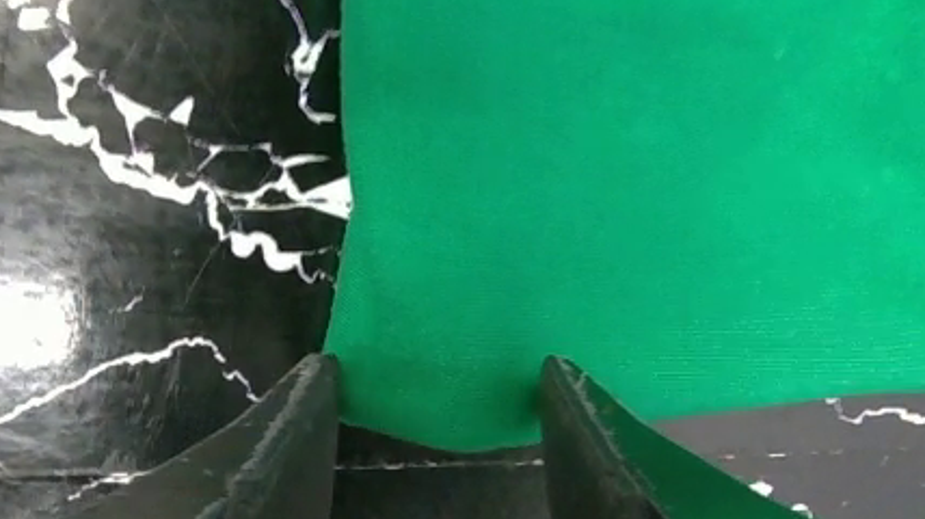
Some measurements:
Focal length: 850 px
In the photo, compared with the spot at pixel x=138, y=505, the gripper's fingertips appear higher.
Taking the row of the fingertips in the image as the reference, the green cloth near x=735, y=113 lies above it.
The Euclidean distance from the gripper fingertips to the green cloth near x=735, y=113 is 8.6 cm.
